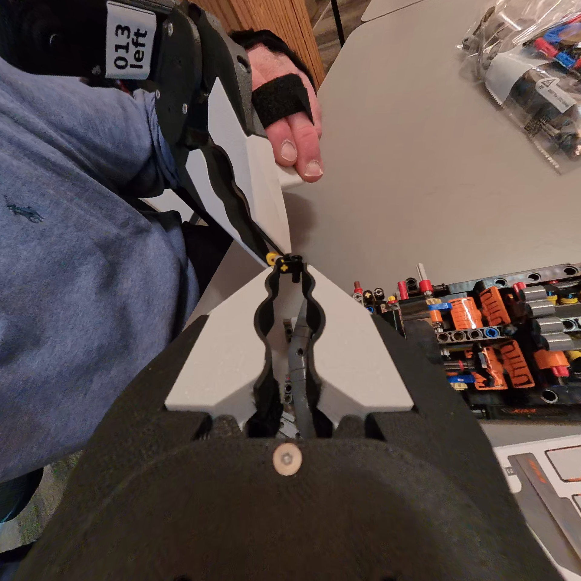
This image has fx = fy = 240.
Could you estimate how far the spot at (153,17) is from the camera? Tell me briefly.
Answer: Looks like 14.3 cm.
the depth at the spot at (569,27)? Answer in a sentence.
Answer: It's 19.8 cm away.
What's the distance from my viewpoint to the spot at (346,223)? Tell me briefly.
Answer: Estimated at 26.1 cm.
